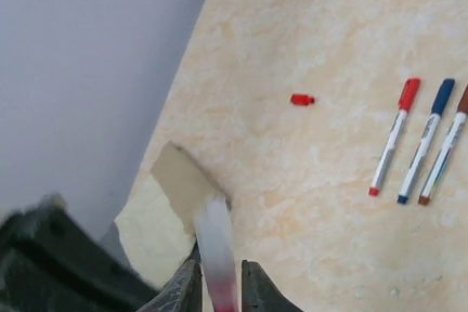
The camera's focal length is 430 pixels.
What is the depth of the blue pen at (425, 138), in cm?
45.6
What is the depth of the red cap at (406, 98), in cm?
47.9
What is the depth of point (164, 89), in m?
0.86
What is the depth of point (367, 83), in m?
0.52
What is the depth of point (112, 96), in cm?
78.7
